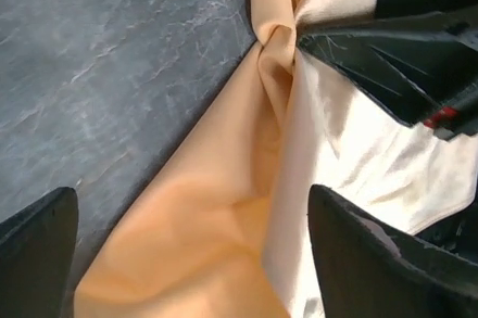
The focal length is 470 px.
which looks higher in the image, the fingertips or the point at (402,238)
The fingertips.
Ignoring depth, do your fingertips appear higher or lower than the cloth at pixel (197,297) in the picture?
Higher.
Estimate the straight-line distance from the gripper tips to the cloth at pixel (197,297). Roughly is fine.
Roughly 0.10m.
